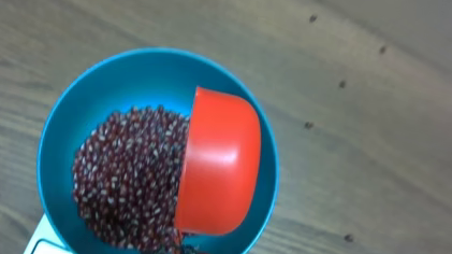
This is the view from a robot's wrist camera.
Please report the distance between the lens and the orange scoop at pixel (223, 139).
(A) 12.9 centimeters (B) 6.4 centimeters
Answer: A
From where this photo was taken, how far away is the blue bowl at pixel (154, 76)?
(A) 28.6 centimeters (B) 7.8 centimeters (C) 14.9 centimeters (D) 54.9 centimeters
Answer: A
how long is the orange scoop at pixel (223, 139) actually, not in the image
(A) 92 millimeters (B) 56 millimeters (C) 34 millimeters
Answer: B
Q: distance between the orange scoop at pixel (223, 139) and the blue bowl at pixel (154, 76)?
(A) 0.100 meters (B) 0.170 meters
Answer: B
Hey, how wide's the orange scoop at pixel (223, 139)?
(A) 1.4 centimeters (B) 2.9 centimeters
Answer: B
